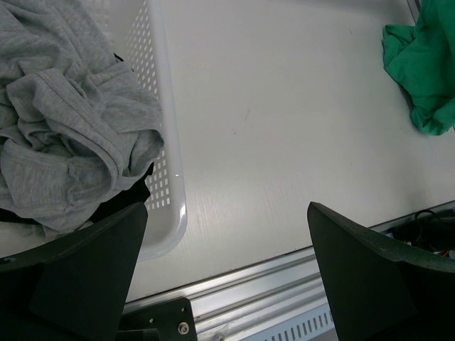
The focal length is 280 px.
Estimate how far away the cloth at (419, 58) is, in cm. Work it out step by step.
Real span ≈ 26.2 cm
Opposite edges: (419, 18), (419, 128)
Apparent span = 128 - 18 = 110 px
Depth = focal length * real span / apparent span = 280 * 26.2 / 110 = 66.7 cm
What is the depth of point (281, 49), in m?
0.526
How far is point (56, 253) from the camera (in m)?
0.080
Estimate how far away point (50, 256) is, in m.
0.077
